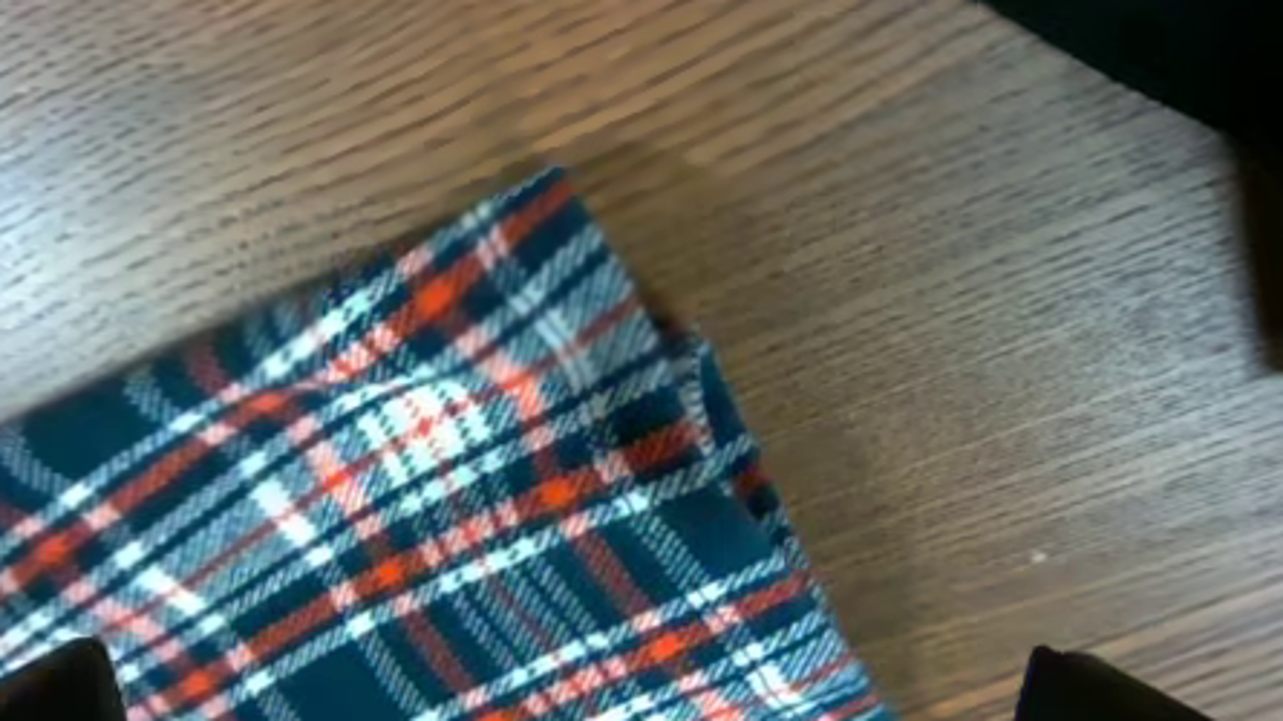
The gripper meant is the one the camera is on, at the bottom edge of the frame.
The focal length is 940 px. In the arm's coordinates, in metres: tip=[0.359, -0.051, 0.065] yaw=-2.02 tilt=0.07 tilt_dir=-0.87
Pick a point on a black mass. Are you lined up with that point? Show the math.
Black mass: at (1238, 30)
Spot straight below the gripper: (582, 454)
Offset right in the picture ≈ 0.091 m
Offset up in the picture ≈ 0.062 m
Picture right, in the arm's axes = (cos(yaw), sin(yaw)) = (cos(-2.02), sin(-2.02)) = (-0.434, -0.901)
Picture up, in the arm's axes = (-sin(yaw), cos(yaw)) = (0.901, -0.434)
Move = offset right × picture right + offset up × picture up = 0.091 × (-0.434, -0.901) + 0.062 × (0.901, -0.434) = (0.016, -0.109) m
Target = tip + move = (0.359, -0.051) + (0.016, -0.109) = (0.375, -0.160) m
Length of the move = √(0.016² + (-0.109)²) = 0.110 m
Lined up (within 0.02 m)? 0.110 ≥ 0.02, so no
